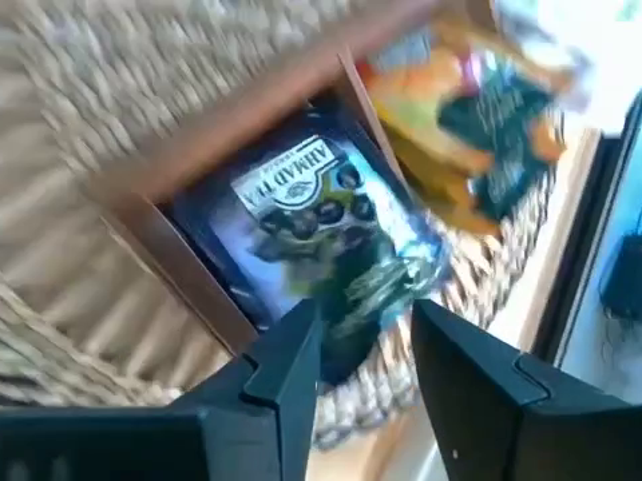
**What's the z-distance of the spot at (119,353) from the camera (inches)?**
6.2 inches

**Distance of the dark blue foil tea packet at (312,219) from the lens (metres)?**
0.133 metres

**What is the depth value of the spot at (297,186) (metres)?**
0.133 metres

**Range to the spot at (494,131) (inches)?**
6.1 inches

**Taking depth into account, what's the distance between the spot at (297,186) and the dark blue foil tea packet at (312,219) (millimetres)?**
11 millimetres

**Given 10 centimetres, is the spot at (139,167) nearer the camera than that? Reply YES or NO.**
NO

